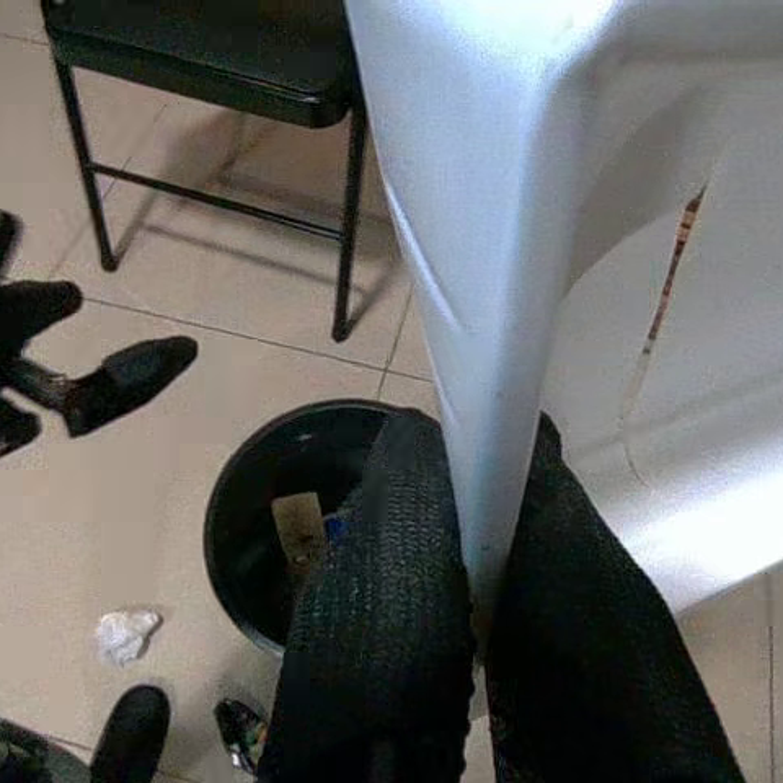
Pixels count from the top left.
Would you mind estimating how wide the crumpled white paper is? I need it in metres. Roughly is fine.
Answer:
roughly 0.06 m
